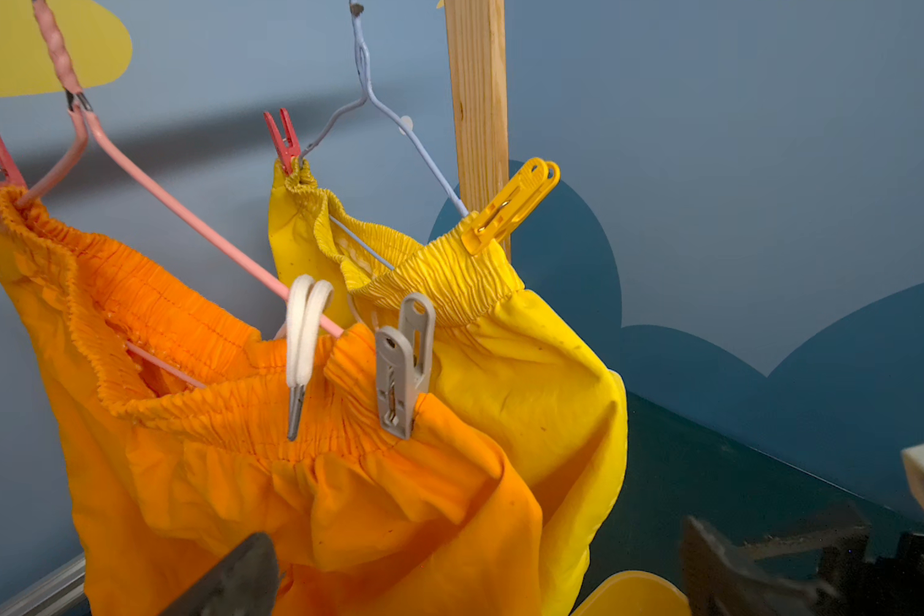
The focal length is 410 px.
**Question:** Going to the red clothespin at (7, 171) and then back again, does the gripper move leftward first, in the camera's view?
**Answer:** yes

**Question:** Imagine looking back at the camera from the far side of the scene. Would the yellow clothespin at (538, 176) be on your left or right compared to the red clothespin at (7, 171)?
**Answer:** left

